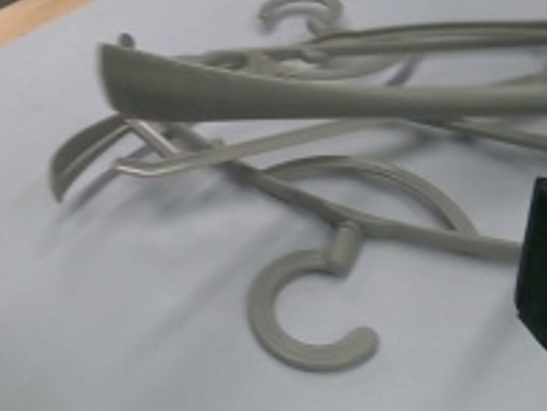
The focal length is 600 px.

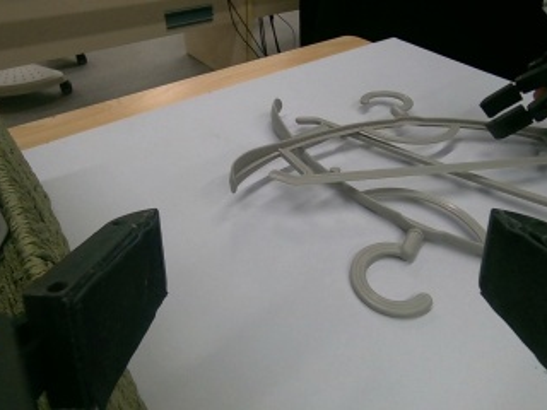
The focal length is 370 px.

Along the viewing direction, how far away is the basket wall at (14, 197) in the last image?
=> 15.8 centimetres.
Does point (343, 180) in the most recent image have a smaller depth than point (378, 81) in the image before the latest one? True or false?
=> True.
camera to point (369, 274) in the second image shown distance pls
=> 28.0 centimetres.
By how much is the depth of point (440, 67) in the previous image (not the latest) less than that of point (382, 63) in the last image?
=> 14.0 centimetres.
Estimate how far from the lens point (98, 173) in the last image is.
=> 36.2 centimetres.
